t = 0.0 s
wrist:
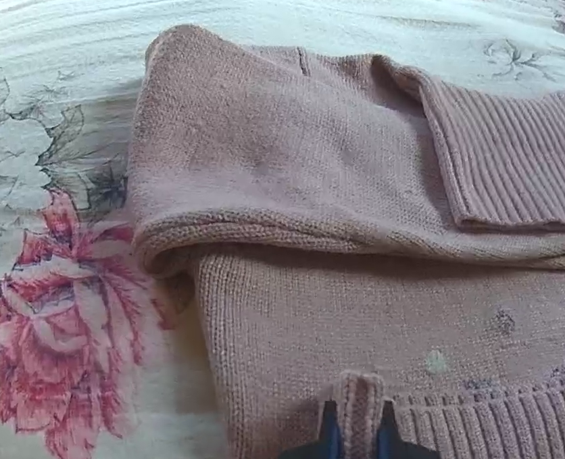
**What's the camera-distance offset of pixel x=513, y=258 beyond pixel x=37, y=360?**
Estimated 2.2 in.

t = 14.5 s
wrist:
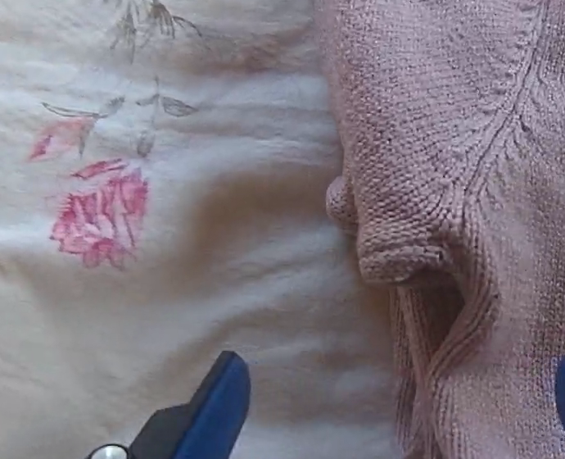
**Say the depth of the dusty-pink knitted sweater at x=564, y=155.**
The depth is 5.7 in.

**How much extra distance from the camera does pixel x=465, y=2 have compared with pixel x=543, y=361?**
That's about 0.9 in.

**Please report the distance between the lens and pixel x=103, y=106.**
About 7.7 in from the camera.

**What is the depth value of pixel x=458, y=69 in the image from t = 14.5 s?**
It's roughly 5.9 in from the lens.

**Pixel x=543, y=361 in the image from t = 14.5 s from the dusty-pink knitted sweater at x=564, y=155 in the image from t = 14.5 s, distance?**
They're about 2.7 in apart.

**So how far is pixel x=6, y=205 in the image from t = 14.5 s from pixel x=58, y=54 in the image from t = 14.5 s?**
Roughly 2.8 in in a straight line.

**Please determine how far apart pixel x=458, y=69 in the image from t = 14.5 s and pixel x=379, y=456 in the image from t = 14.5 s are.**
5.3 in

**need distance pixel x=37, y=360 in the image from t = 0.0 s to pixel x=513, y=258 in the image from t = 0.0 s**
approx 9.6 in

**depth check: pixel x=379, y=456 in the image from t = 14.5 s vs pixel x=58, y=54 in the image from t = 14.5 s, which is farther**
I think pixel x=58, y=54 in the image from t = 14.5 s.

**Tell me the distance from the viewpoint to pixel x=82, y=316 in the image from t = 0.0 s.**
The camera is 6.4 in from pixel x=82, y=316 in the image from t = 0.0 s.

